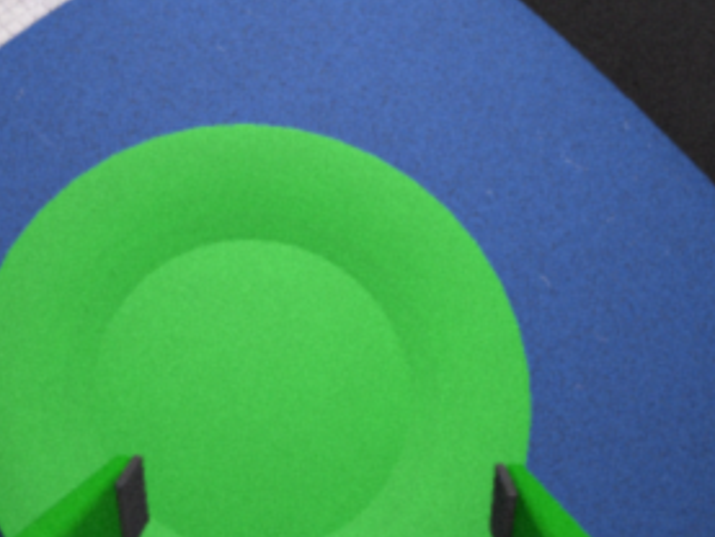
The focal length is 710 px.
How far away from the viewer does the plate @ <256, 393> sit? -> About 27.7 cm from the camera.
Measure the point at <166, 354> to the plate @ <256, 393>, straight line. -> Around 3.9 cm.
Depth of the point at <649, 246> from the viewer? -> Depth: 34.9 cm.
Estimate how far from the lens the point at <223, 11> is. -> 33.8 cm.
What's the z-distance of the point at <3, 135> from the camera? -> 29.1 cm, roughly.
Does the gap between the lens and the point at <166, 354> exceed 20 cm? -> yes
